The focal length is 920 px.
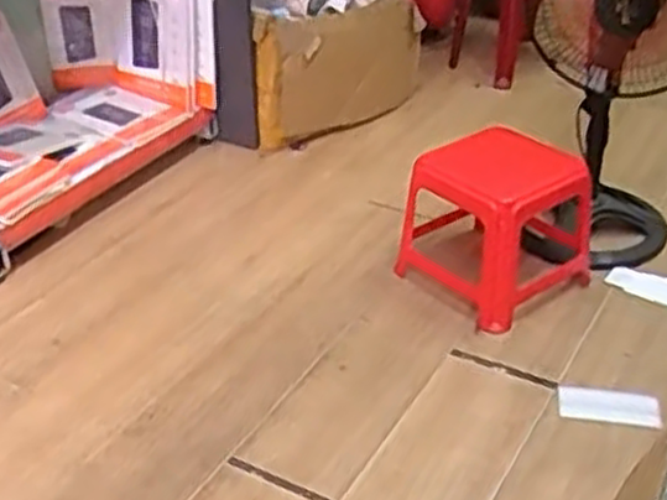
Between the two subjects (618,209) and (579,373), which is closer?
(579,373)

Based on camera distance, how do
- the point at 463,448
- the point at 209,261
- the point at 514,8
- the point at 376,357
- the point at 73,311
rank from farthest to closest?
the point at 514,8
the point at 209,261
the point at 73,311
the point at 376,357
the point at 463,448

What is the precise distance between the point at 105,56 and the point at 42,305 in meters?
0.815

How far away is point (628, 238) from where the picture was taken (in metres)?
1.830

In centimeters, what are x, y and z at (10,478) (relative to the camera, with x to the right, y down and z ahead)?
(-49.2, 34.8, 139.0)

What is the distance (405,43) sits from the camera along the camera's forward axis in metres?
2.300

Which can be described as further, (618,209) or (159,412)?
(618,209)

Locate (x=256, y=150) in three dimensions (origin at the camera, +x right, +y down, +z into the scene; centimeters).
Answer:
(-18.6, -24.1, 222.7)

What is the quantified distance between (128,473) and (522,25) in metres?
1.591

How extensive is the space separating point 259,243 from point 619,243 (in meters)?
0.732

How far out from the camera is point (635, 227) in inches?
71.78

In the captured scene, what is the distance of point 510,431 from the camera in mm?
1433

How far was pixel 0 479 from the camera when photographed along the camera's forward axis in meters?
1.389

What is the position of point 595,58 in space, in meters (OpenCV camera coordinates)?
(0.483, -0.352, 1.709)

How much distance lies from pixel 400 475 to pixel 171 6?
1.282 meters

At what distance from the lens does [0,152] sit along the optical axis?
1.905 metres

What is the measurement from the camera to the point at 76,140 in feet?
6.692

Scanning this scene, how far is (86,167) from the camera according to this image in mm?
2032

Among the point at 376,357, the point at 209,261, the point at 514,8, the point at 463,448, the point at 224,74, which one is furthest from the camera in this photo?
the point at 514,8

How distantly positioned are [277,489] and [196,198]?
93.2cm

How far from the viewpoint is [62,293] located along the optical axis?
1766 millimetres

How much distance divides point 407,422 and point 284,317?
0.362m

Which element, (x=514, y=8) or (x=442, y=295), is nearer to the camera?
(x=442, y=295)
